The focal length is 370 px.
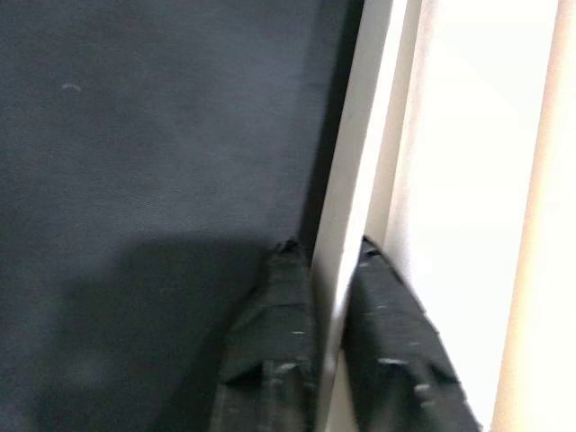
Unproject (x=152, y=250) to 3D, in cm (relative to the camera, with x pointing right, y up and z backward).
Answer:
(-3.8, -1.1, -10.1)

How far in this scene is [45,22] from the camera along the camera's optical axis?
0.104 meters

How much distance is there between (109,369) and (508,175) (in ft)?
0.408

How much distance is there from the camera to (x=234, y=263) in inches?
4.12

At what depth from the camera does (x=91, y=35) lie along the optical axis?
0.349 ft

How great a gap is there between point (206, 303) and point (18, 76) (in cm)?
8.3

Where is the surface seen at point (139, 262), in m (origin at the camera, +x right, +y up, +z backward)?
(-0.041, -0.014, -0.100)

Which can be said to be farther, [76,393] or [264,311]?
[76,393]

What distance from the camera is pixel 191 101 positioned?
11.0cm

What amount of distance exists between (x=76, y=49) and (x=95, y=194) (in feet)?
0.142

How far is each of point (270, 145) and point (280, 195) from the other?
1.6cm

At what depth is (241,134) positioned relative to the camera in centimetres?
11.1

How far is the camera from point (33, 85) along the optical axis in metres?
0.102

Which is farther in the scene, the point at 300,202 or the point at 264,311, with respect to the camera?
the point at 300,202

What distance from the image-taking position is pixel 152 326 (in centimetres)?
9.8

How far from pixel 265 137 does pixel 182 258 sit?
4.4 cm

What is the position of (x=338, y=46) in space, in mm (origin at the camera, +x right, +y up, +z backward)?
(16, 54, -119)

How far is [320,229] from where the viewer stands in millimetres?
105

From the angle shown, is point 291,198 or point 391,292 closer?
point 391,292

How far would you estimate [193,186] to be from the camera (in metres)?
0.106
